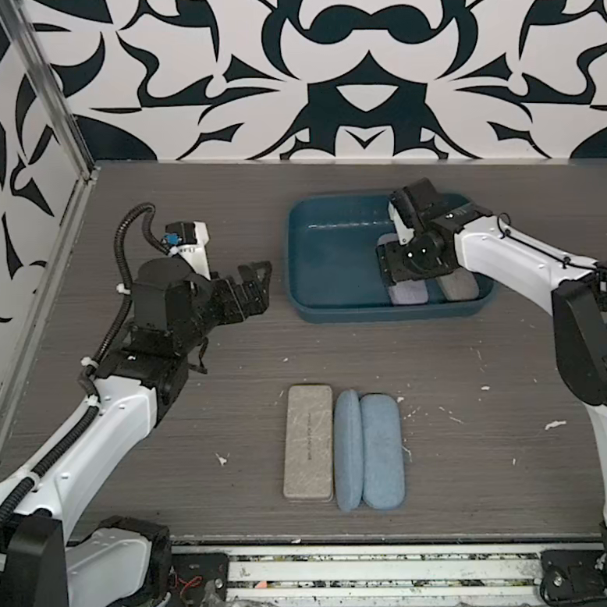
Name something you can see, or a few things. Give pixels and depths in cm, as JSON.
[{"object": "beige flat glasses case", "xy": [308, 442], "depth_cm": 83.9}]
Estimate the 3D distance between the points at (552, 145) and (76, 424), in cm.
106.0
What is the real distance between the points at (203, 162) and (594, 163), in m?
0.835
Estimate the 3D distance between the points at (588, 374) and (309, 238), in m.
0.612
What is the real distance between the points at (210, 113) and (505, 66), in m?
0.581
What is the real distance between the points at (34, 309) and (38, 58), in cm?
44.9
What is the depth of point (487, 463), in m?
0.860
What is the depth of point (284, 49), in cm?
107.3
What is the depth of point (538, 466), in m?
0.857
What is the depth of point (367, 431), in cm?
84.8
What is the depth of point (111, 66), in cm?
109.0
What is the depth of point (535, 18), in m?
1.028
